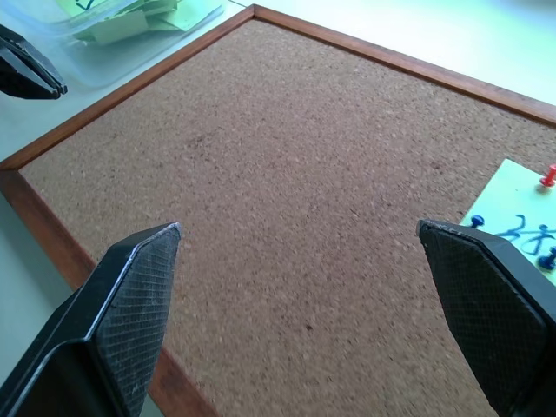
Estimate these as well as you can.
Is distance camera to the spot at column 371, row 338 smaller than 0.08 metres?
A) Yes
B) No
B
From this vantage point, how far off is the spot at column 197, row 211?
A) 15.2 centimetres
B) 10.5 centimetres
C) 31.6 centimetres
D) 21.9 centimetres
D
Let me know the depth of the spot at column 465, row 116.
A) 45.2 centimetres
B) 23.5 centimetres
B
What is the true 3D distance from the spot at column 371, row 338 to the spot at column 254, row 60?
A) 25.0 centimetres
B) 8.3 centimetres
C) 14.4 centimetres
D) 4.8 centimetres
A
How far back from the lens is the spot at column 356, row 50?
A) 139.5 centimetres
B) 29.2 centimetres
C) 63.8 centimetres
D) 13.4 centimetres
B
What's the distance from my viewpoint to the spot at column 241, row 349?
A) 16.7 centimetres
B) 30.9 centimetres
A
